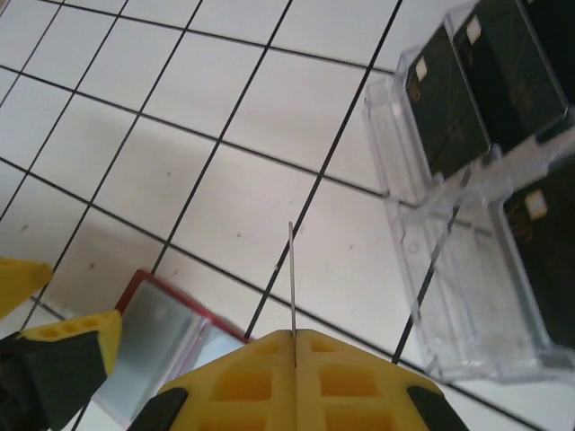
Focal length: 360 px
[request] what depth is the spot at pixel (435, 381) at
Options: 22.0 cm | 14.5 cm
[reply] 22.0 cm
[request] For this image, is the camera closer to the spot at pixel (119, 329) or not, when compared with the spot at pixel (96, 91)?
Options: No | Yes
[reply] Yes
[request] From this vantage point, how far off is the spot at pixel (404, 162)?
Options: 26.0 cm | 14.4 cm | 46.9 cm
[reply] 26.0 cm
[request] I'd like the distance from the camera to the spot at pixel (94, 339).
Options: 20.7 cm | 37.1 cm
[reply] 20.7 cm
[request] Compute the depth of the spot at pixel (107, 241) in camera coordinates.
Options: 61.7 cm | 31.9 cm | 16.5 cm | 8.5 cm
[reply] 31.9 cm
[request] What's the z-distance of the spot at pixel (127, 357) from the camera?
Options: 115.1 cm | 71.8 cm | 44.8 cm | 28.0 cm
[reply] 28.0 cm
